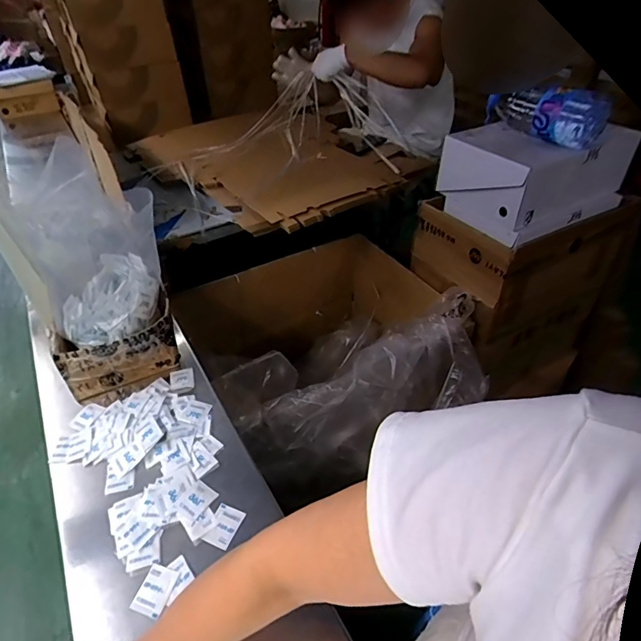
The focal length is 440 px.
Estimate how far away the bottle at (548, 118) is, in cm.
92.6
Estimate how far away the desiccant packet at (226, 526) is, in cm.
51.6
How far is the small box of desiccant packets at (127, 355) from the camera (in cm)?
71.0
